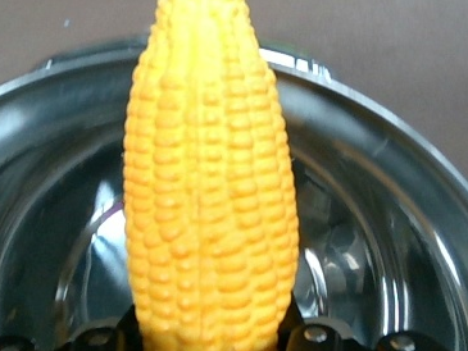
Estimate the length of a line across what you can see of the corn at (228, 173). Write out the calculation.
True size ≈ 4.1 cm
Endpoints: (125, 180), (290, 169)
Size in pixels = √((290 − 125)² + (180 − 169)²) = 165 px
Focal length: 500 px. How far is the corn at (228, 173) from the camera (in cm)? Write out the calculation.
Depth = focal length × true size ÷ size in pixels = 500 × 4.1 ÷ 165 = 12.4 cm
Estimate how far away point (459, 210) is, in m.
0.160
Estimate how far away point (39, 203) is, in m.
0.184
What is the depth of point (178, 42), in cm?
11.7
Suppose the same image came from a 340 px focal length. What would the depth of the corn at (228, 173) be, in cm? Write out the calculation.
Depth = focal length × true size ÷ size in pixels = 340 × 4.1 ÷ 165 = 8.4 cm
